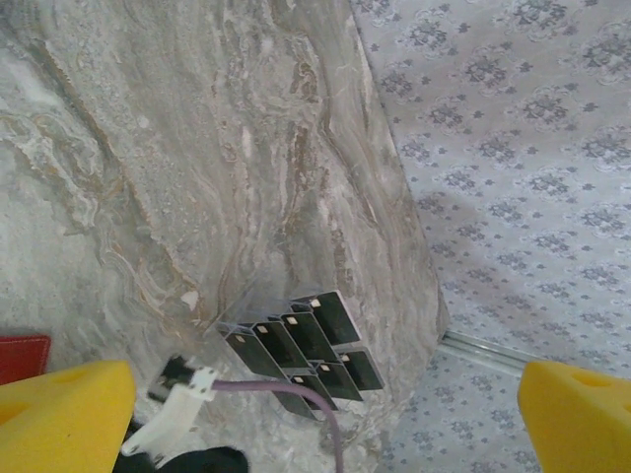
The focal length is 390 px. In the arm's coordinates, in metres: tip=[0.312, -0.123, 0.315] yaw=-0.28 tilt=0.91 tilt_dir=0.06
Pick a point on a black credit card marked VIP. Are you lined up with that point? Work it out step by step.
Black credit card marked VIP: pixel (327, 305)
Going straight down, the gripper lands at: (14, 237)
Gap right in the image ≈ 0.239 m
Gap up in the image ≈ -0.097 m
Image right, in the arm's axes = (cos(yaw), sin(yaw)) = (cos(-0.28), sin(-0.28)) = (0.961, -0.276)
Image up, in the arm's axes = (-sin(yaw), cos(yaw)) = (0.276, 0.961)
Move = gap right × image right + gap up × image up = 0.239 × (0.961, -0.276) + (-0.097) × (0.276, 0.961) = (0.203, -0.159) m
New position = tip + move = (0.312, -0.123) + (0.203, -0.159) = (0.515, -0.282) m
Length of the move = √(0.203² + (-0.159)²) = 0.258 m
Lined up (within 0.02 m)? 0.258 ≥ 0.02, so no
